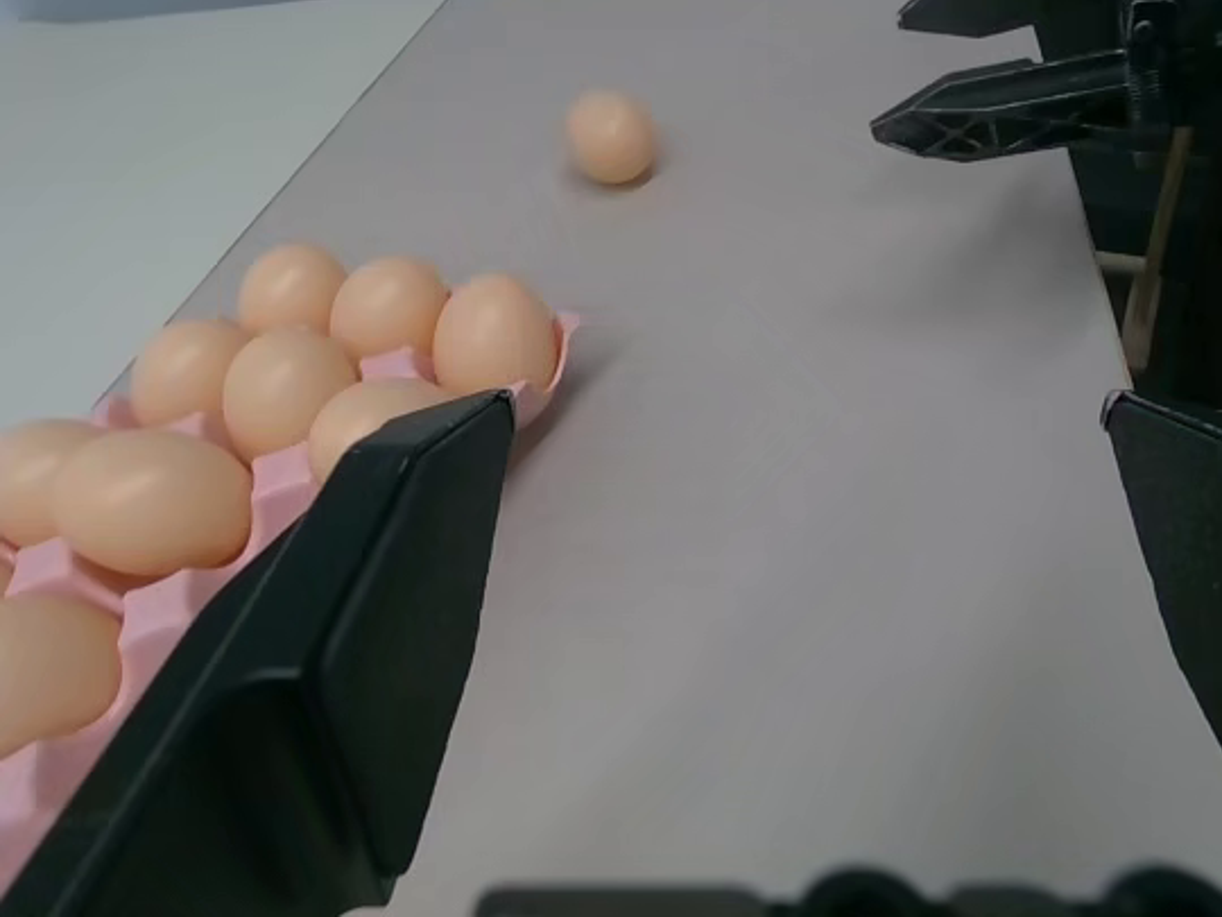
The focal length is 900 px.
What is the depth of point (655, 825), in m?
0.20
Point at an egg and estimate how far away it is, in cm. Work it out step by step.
Location: (152, 503)
Opposite edges: (151, 431), (151, 576)
Apparent size = 576 − 431 = 145 px
Physical size ≈ 4.0 cm
Depth = focal length × physical size ÷ apparent size = 900 × 4.0 ÷ 145 = 24.8 cm
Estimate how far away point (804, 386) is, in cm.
29.6
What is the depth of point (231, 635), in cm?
6.1
